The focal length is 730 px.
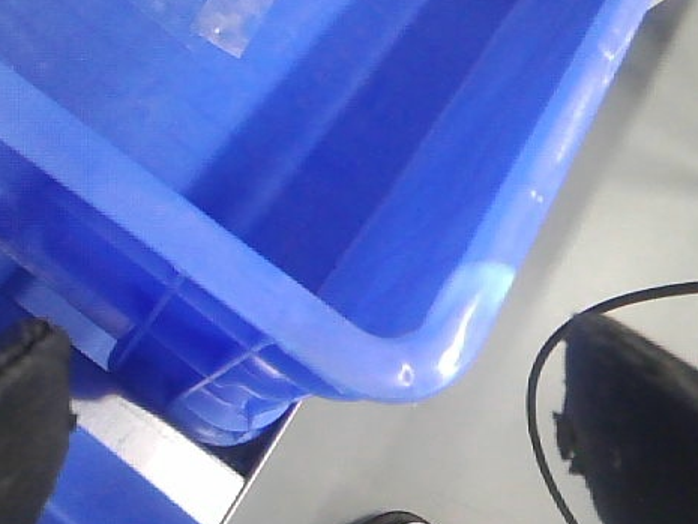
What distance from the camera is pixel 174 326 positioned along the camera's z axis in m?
0.22

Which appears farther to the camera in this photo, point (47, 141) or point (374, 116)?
point (374, 116)

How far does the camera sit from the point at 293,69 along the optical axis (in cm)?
40.0

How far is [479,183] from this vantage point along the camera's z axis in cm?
23.5

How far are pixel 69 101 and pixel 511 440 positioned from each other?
3.350ft

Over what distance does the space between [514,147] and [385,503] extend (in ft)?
3.21

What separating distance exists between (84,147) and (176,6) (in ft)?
0.81

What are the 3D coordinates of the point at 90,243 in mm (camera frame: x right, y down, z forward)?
(-70, -5, 197)

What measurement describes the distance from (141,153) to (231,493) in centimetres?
16.1

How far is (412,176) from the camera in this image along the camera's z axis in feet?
1.22

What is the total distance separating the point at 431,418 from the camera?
1.19m

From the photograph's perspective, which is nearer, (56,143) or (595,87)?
(56,143)

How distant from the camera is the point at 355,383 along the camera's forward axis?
172 mm

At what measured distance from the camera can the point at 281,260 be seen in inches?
14.13

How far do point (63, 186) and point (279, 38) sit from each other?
26.3 centimetres

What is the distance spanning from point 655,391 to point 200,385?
7.65 inches

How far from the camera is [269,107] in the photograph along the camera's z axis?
1.267ft

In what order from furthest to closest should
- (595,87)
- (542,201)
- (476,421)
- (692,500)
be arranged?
(476,421), (595,87), (542,201), (692,500)

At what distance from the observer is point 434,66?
1.428 ft

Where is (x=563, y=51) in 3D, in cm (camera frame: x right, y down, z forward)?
(7.6, -7.4, 26.0)

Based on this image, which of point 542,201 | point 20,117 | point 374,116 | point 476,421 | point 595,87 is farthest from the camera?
point 476,421

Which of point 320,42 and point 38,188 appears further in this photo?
point 320,42

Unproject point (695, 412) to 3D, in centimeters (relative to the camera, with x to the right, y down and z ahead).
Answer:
(3.5, 1.5, 7.9)
